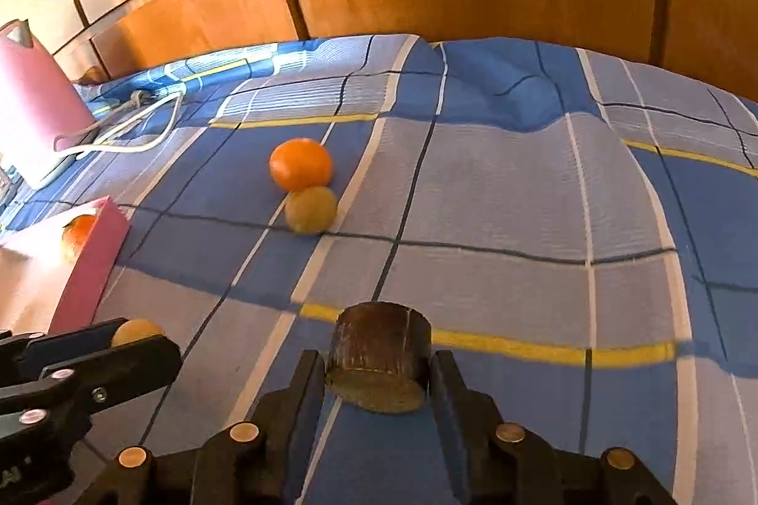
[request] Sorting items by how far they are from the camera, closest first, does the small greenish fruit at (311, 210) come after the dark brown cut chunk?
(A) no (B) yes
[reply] B
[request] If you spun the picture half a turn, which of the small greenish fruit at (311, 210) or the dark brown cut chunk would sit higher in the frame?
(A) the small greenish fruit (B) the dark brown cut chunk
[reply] B
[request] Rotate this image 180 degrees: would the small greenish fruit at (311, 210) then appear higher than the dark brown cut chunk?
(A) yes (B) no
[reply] B
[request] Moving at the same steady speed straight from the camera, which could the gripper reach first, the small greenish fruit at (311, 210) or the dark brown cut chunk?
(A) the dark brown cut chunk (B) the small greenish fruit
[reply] A
